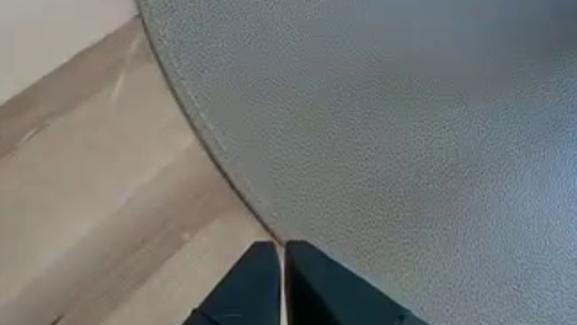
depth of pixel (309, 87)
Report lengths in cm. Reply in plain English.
Approximately 19.7 cm.
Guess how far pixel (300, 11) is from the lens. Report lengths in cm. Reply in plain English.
Pixel (300, 11) sits about 21.0 cm away.
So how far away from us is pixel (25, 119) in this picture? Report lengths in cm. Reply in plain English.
It's about 15.5 cm away.
